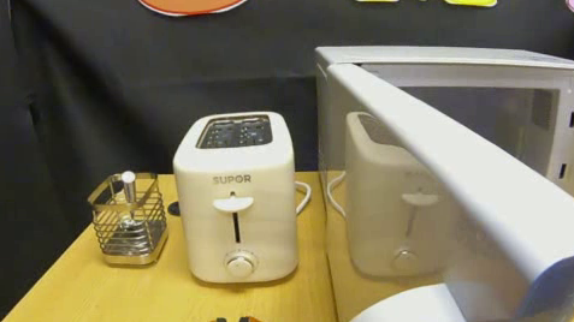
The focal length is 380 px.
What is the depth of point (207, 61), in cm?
69.3
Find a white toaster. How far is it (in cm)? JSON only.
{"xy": [231, 164], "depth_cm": 33.4}
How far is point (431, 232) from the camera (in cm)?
12.2
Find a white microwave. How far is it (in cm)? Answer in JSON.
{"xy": [542, 103], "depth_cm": 37.4}
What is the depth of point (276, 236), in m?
0.358
